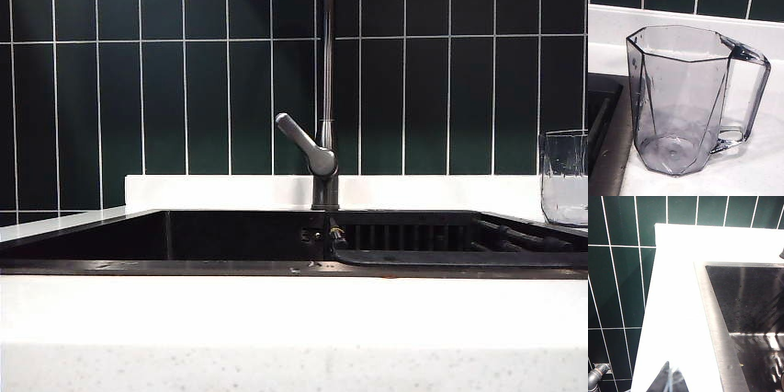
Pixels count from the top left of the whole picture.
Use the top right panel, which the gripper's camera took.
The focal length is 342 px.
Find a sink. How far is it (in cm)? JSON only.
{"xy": [593, 188], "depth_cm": 24.7}
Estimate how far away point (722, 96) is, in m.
0.234
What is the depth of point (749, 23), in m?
0.504
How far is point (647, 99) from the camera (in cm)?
23.9
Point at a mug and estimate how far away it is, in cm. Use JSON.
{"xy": [684, 101], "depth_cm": 23.4}
